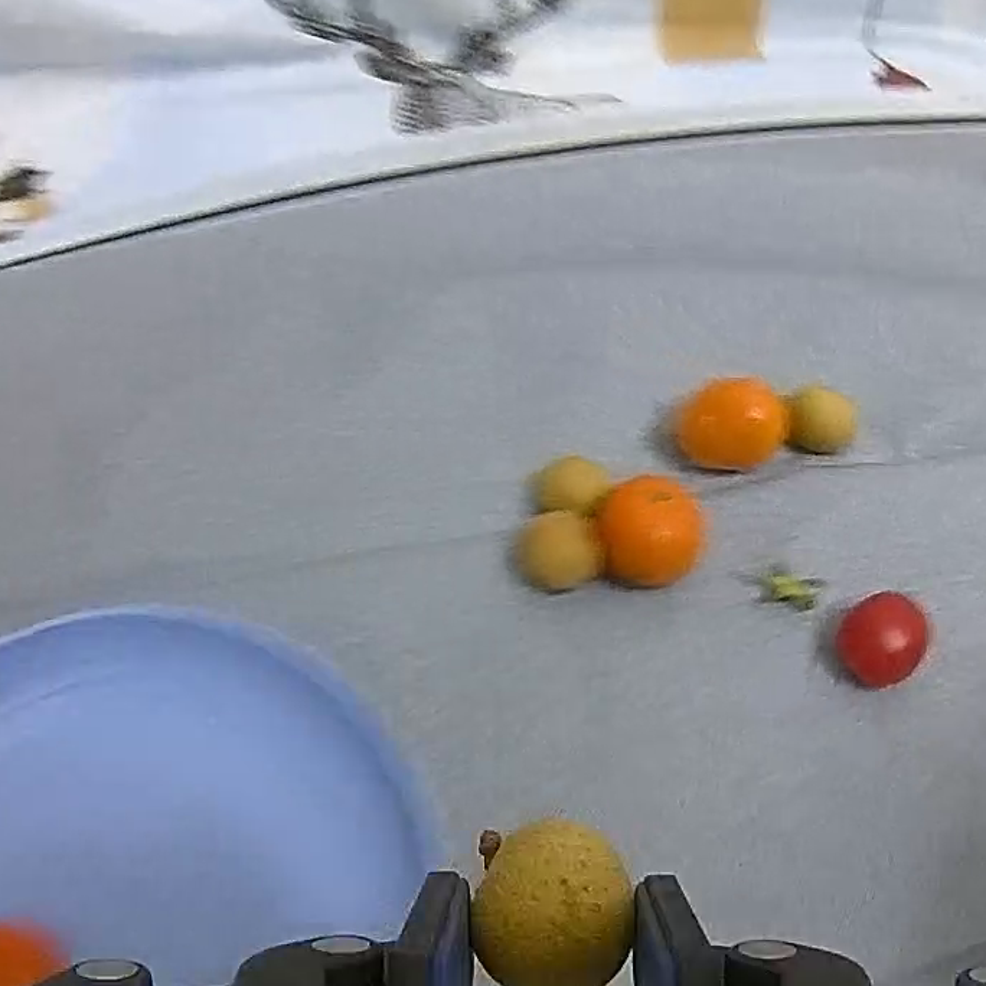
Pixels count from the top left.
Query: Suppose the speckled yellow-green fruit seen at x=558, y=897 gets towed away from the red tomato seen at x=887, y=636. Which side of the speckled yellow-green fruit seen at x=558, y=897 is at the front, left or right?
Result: Left.
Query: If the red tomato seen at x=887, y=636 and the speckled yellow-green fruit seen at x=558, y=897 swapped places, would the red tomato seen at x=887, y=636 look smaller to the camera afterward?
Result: No.
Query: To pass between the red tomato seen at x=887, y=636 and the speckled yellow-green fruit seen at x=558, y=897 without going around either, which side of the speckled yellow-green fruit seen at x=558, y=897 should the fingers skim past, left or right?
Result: Right.
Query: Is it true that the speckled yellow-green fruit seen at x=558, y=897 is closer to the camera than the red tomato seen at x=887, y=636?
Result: Yes.
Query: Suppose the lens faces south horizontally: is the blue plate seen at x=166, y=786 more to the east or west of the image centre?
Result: East.
